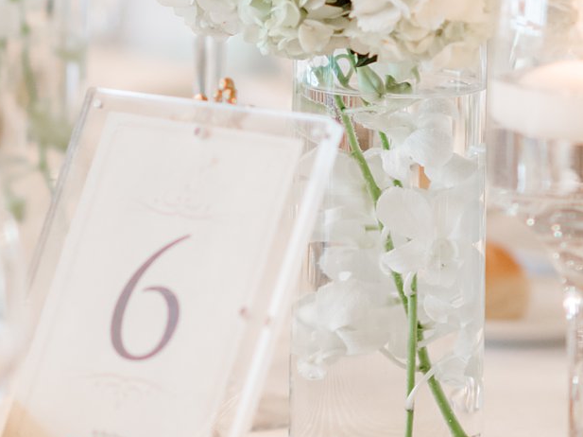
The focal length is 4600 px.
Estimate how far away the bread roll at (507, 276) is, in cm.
267.2
